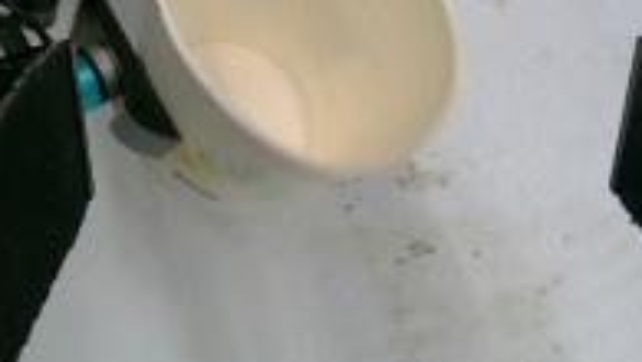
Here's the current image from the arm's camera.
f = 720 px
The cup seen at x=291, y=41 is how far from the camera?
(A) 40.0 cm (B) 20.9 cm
B
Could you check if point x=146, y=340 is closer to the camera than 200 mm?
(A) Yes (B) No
B
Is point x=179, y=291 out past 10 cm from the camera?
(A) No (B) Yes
B
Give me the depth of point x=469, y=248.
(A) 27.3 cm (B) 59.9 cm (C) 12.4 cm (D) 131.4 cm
A
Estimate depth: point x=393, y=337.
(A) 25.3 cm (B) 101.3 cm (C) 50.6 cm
A
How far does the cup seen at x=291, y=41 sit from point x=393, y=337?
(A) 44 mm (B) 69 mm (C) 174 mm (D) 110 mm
D
